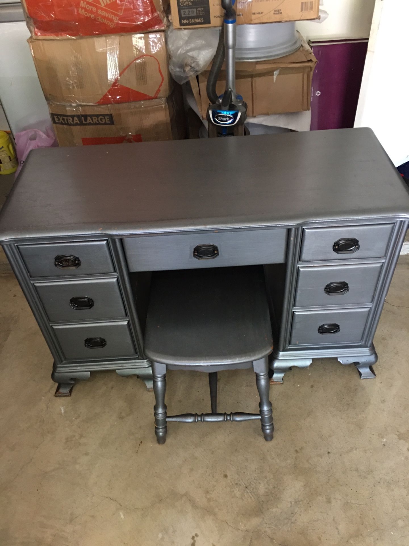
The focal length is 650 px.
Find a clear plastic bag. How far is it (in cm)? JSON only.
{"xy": [191, 51], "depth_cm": 264.3}
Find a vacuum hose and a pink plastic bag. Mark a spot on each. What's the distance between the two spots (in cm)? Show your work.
Vacuum hose: at (216, 68), depth ~ 250.1 cm
Pink plastic bag: at (32, 142), depth ~ 315.4 cm
Gap across the image ~ 89.8 cm
Depth gap = 315.4 - 250.1 = 65.3 cm
Straight-line distance = sqrt(gap across the image**2 + depth gap**2) = sqrt(89.8**2 + 65.3**2) = 111.0 cm
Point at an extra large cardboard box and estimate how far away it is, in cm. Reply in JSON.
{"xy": [102, 68], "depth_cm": 258.9}
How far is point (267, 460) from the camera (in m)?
2.30
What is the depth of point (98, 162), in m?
2.29
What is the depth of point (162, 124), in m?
2.75
